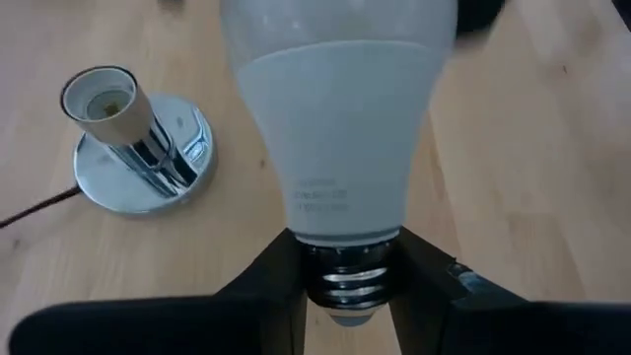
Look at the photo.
Along the viewing direction, how far away is the point at (x=576, y=109)? A rough figure will do.
Answer:
Approx. 0.29 m
How far into the scene is the point at (x=245, y=35), counting from the camera? A rough figure will do.
Answer:
Approx. 0.07 m
What is the depth value of the point at (x=332, y=302)? A rough figure will do.
Answer:
Approx. 0.08 m
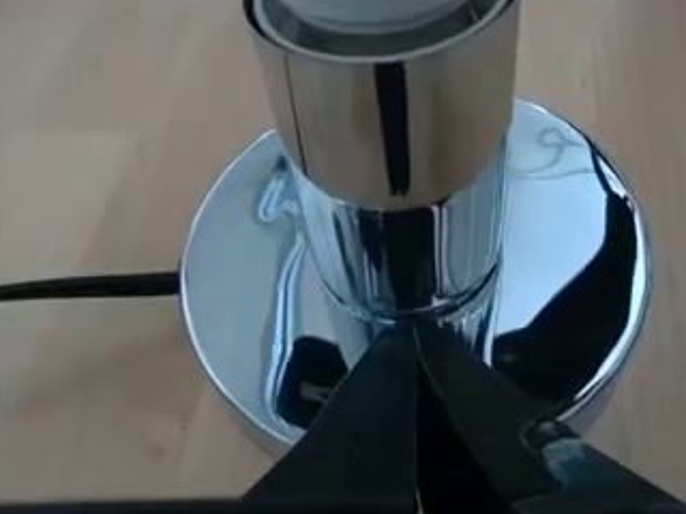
Along the viewing direction, how far away is the point at (x=189, y=65)? A rough figure will do.
Answer:
Approx. 0.23 m
How far into the scene is the point at (x=73, y=221), counting from the camera? A rough figure will do.
Answer:
Approx. 0.19 m
What is the depth value of the point at (x=56, y=3)? A rough figure will do.
Answer:
Approx. 0.27 m
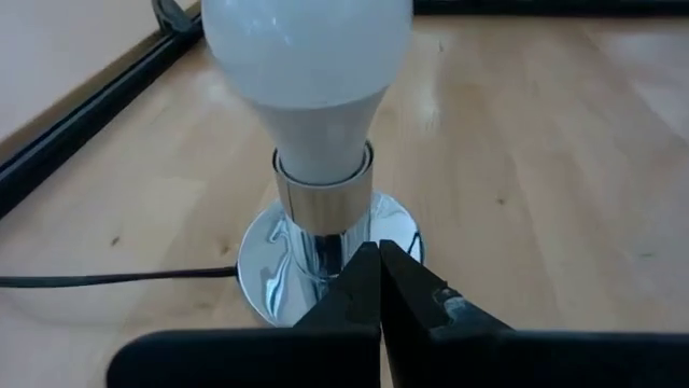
Along the viewing direction, how far away is the point at (x=411, y=277)? A rough figure will do.
Answer:
Approx. 0.08 m
How far into the scene is the point at (x=236, y=309), counting from the camera? A rough figure will do.
Answer:
Approx. 0.17 m
What is the depth value of the point at (x=526, y=107)? A rough figure will do.
Answer:
Approx. 0.30 m
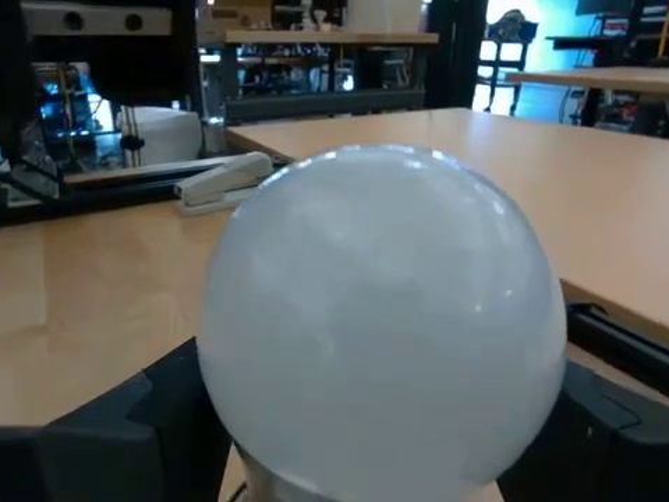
Along the viewing direction, how far away is the point at (x=60, y=42)? A rough figure will do.
Answer:
Approx. 0.17 m
How far into the scene is the point at (x=279, y=214), counting from the camera? A rough figure will do.
Answer:
Approx. 0.07 m
What is the depth value of the point at (x=259, y=460)? A rough figure will do.
Answer:
Approx. 0.07 m
